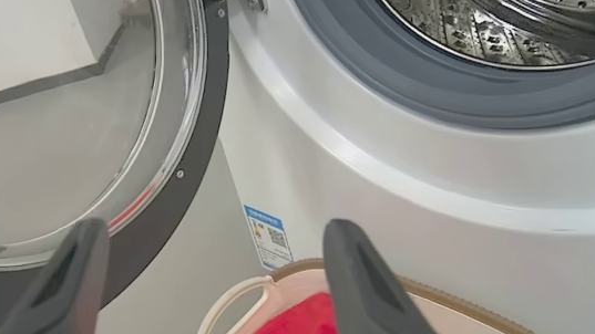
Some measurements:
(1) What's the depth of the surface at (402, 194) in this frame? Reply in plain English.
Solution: The camera sees the surface at (402, 194) at a depth of 49.9 cm.
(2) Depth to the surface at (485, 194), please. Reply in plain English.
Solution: Seen from the camera, the surface at (485, 194) lies at a depth of 46.4 cm.
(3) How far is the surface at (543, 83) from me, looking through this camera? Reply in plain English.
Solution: The picture puts the surface at (543, 83) at a depth of 39.6 cm.
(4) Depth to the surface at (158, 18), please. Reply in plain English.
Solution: The z-distance from the camera to the surface at (158, 18) is 42.6 cm.
